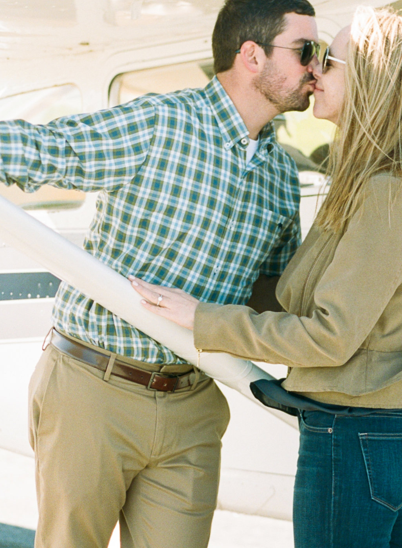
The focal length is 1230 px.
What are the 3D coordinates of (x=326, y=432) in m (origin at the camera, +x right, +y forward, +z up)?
(0.26, 2.55, -0.33)

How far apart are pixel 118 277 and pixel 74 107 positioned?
1.49m

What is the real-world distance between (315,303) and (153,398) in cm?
60

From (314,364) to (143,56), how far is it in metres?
1.68

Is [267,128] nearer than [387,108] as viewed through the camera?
No

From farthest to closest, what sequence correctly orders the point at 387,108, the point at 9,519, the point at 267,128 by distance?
the point at 9,519
the point at 267,128
the point at 387,108

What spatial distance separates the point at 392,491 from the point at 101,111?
108 centimetres

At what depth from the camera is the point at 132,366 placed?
288cm

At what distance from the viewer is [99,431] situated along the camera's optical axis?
286 cm

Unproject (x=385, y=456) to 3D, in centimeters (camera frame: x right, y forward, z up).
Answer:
(38, 253, -38)

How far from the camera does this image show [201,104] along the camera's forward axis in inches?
111

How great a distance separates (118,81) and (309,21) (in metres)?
1.26

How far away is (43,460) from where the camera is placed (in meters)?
2.93

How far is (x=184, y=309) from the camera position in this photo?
104 inches

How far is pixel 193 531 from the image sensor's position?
300cm

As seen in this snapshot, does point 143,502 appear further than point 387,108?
Yes

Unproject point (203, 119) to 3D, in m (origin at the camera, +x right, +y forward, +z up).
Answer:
(0.01, 2.82, 0.35)

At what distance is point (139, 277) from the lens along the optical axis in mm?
2850

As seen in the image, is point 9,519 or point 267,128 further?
point 9,519

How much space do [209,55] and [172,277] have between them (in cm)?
111

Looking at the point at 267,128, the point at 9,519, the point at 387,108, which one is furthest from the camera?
the point at 9,519

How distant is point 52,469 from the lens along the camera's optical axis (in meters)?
2.90

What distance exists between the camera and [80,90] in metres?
4.04
